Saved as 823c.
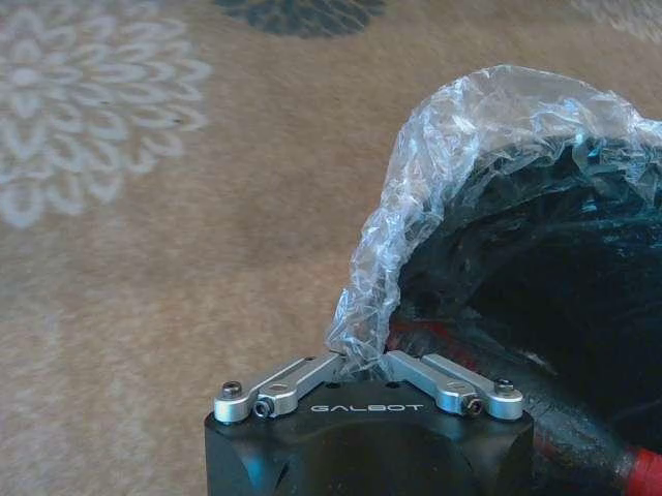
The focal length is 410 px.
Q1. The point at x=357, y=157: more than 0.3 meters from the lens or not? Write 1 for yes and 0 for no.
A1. 1

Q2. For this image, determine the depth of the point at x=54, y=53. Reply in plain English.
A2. Relative to the camera, the point at x=54, y=53 sits at a depth of 0.546 meters.

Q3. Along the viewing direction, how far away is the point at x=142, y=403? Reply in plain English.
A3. The distance between the lens and the point at x=142, y=403 is 0.385 meters.

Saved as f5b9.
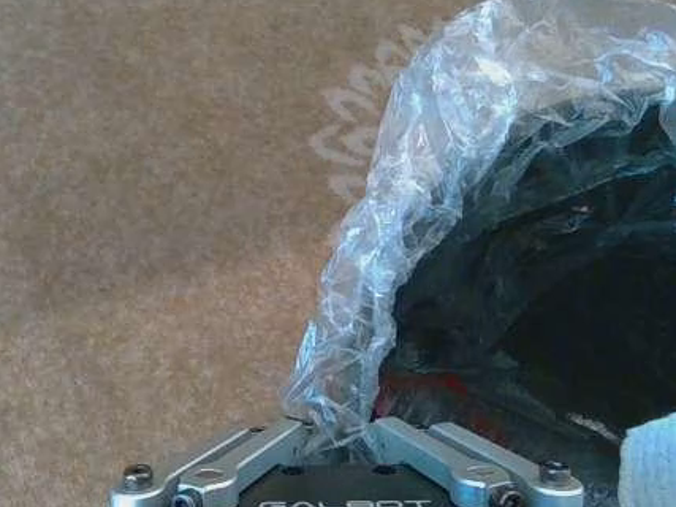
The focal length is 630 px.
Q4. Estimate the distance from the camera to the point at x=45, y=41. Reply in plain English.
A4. The range from the camera to the point at x=45, y=41 is 0.537 meters.

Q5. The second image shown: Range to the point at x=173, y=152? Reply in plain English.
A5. The camera's distance to the point at x=173, y=152 comes out to 0.524 meters.

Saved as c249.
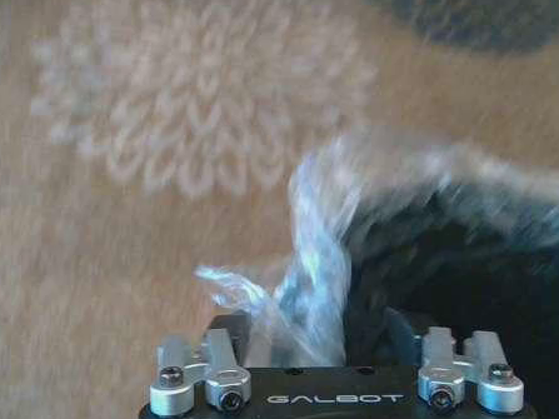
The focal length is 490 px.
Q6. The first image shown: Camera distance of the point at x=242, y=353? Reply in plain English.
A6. The photo places the point at x=242, y=353 at a depth of 0.424 meters.

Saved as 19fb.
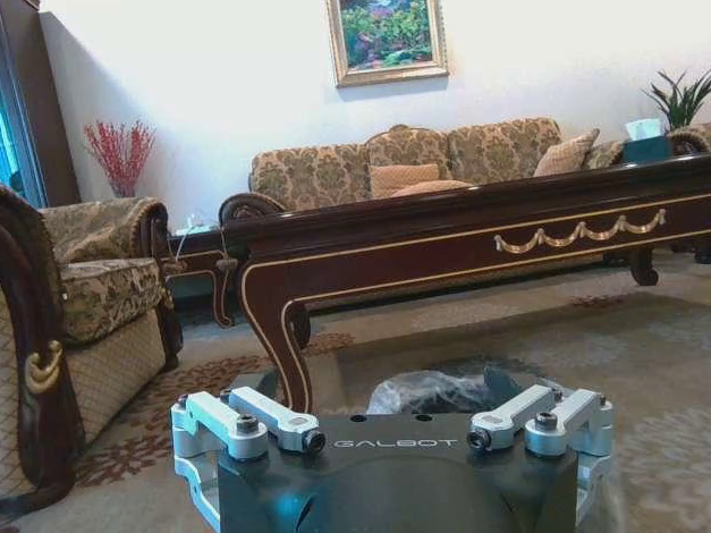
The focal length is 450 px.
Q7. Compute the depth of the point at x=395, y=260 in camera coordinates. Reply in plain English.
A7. Looking through the camera, the point at x=395, y=260 is about 1.053 meters away.

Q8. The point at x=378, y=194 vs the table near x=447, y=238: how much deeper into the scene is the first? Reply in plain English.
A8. The range offset of the point at x=378, y=194 beyond the table near x=447, y=238 is 1.644 meters.

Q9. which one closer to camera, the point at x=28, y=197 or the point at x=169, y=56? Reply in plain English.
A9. The nearer to the camera, of the point at x=28, y=197 and the point at x=169, y=56, is the point at x=28, y=197.

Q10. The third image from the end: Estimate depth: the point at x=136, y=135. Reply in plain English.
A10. The range from the camera to the point at x=136, y=135 is 0.521 meters.

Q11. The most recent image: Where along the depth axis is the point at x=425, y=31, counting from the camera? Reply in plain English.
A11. Judging by eye, the point at x=425, y=31 is 3.107 meters from the camera.

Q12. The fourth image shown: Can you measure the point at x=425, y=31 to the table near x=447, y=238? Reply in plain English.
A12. The vector from the point at x=425, y=31 to the table near x=447, y=238 has a length of 2.592 meters.

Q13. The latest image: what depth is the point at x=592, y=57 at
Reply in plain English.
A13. The camera depth at the point at x=592, y=57 is 3.260 meters.

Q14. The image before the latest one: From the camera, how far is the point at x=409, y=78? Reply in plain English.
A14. The point at x=409, y=78 has a depth from the camera of 0.697 meters.

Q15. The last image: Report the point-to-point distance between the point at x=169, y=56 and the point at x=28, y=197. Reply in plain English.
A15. Measured in 3D, the distance from the point at x=169, y=56 to the point at x=28, y=197 is 1.254 meters.

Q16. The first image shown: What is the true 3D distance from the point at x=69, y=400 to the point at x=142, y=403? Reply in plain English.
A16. Going straight from the point at x=69, y=400 to the point at x=142, y=403 covers 0.063 meters.

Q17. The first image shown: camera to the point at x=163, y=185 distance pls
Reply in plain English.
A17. The point at x=163, y=185 has a depth from the camera of 0.491 meters.

